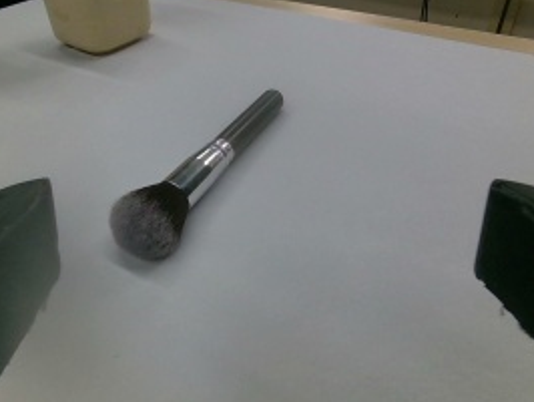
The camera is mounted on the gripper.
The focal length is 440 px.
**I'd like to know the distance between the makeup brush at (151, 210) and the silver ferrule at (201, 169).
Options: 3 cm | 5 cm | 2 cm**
5 cm

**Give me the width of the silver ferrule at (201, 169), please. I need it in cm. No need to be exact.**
2 cm

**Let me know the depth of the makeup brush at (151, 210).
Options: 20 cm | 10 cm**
20 cm

